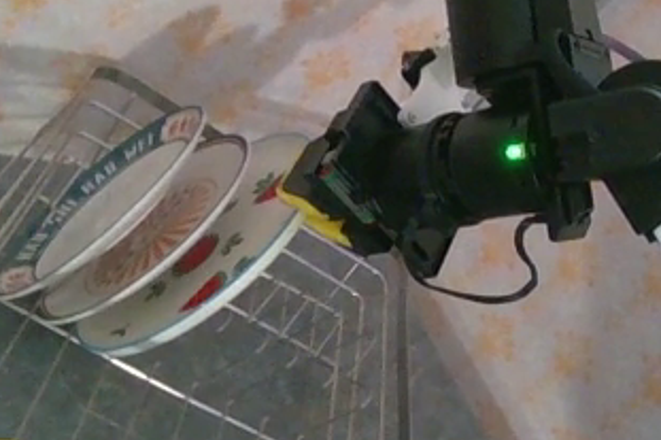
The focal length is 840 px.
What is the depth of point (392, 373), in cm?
77.9
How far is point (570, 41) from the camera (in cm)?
37.9
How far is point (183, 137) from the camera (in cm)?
56.2
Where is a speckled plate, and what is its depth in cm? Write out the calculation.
Position in the image: (202, 190)
Edge pixels: (64, 322), (247, 147)
Span in the image = sqrt((247 - 64)^2 + (322 - 147)^2) = 253 px
True span ≈ 15.9 cm
Depth = focal length * true span / span in the image = 840 * 15.9 / 253 = 52.8 cm
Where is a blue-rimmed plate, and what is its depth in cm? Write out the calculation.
Position in the image: (122, 185)
Edge pixels: (10, 297), (198, 109)
Span in the image = sqrt((198 - 10)^2 + (297 - 109)^2) = 266 px
True span ≈ 17.7 cm
Depth = focal length * true span / span in the image = 840 * 17.7 / 266 = 55.9 cm
